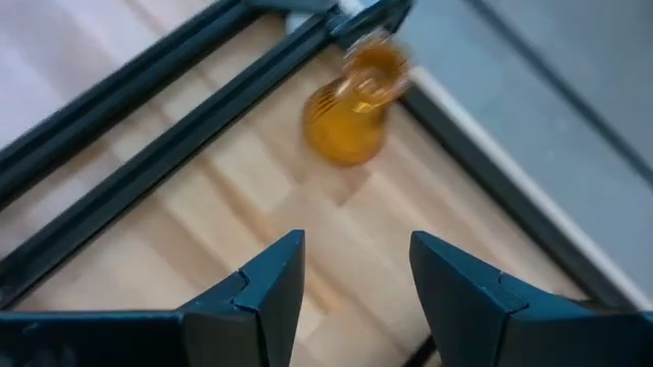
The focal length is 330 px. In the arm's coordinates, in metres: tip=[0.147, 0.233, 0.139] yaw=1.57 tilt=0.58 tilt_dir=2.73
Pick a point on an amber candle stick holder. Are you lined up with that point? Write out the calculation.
Amber candle stick holder: at (345, 107)
Where the gripper would land: (295, 245)
Error right in the picture ≈ 0.020 m
Error up in the picture ≈ 0.083 m
Picture right, in the arm's axes = (cos(yaw), sin(yaw)) = (cos(1.57), sin(1.57)) = (0.001, 1.000)
Picture up, in the arm's axes = (-sin(yaw), cos(yaw)) = (-1.000, 0.001)
Move = error right · picture right + error up · picture up = 0.020 · (0.001, 1.000) + 0.083 · (-1.000, 0.001) = (-0.083, 0.020) m
Goal = tip + move = (0.147, 0.233) + (-0.083, 0.020) = (0.064, 0.253) m
Length of the move = √((-0.083)² + 0.020²) = 0.085 m
Lined up (within 0.02 m)? 0.085 ≥ 0.02, so no
